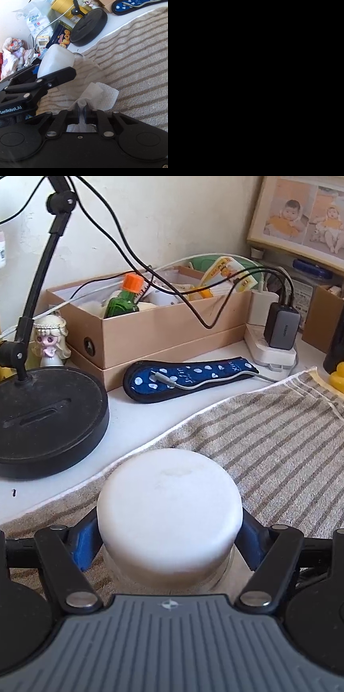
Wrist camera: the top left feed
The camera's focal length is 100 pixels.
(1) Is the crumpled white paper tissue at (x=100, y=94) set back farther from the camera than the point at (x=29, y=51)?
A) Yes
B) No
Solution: B)
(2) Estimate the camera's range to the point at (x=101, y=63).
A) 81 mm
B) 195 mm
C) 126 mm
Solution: B)
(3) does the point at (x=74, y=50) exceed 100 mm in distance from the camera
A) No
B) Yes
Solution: B)
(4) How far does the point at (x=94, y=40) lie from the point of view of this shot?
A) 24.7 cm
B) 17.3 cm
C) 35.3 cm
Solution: A)
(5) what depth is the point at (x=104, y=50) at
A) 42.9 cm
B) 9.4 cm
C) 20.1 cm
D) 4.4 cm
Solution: C)
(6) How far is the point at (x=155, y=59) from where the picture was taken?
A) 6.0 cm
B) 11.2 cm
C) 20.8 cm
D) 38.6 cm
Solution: B)
